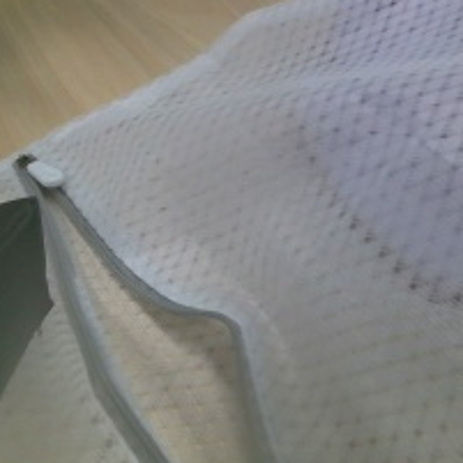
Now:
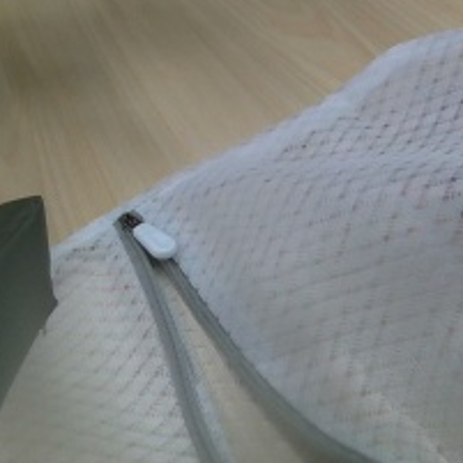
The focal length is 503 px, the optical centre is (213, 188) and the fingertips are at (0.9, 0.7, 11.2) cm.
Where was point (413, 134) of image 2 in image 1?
[259, 81]
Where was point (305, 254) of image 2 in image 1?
[173, 177]
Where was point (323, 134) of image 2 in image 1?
[190, 85]
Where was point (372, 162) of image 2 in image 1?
[227, 102]
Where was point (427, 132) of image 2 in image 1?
[270, 78]
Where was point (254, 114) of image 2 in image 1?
[139, 75]
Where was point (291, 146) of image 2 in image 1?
[163, 96]
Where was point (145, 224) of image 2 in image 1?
[38, 162]
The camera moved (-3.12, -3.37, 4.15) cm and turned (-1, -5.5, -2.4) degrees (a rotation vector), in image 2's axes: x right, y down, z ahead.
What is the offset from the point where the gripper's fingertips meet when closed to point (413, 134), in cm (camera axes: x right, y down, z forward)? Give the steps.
Match in image 1: (259, 81)
Lens distortion: small
Without the rotation = (259, 81) rotated by (1, 5.5, 2.4) degrees = (313, 73)
Disparity in x = 313 - 413 = -100 px
Pixels from centre = 313 - 213 = 100 px
Depth = (focal length × move right - pixels from centre × move ahead) / disparity = (503 × (-3.12) - 100 × 4.15) / (-100) = (-1569.36 - 415) / (-100) = -1984.36 / (-100) = 19.8 cm
Right of the camera = (x - centre x) × depth / focal length = (413 - 213) × 19.8 / 503 = 7.9 cm
Down from the camera = (y - centre y) × depth / focal length = (134 - 188) × 19.8 / 503 = -2.1 cm
Offset = (right, down, depth) - fingertips = (7.9, -2.1, 19.8) - (0.9, 0.7, 11.2) = (7.0, -2.8, 8.6) cm
Between the fingers? no
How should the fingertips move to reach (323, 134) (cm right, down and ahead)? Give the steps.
Match in image 1: (190, 85)
Lens distortion: small
Without the rotation = (190, 85) rotated by (1, 5.5, 2.4) degrees = (243, 76)
Disparity in x = 243 - 323 = -80 px
Pixels from centre = 243 - 213 = 30 px
Depth = (focal length × move right - pixels from centre × move ahead) / disparity = (503 × (-3.12) - 30 × 4.15) / (-80) = (-1569.36 - 124.5) / (-80) = -1693.86 / (-80) = 21.2 cm
Right of the camera = (x - centre x) × depth / focal length = (323 - 213) × 21.2 / 503 = 4.6 cm
Down from the camera = (y - centre y) × depth / focal length = (134 - 188) × 21.2 / 503 = -2.3 cm
Offset = (right, down, depth) - fingertips = (4.6, -2.3, 21.2) - (0.9, 0.7, 11.2) = (3.7, -3.0, 10.0) cm
Between the fingers? no
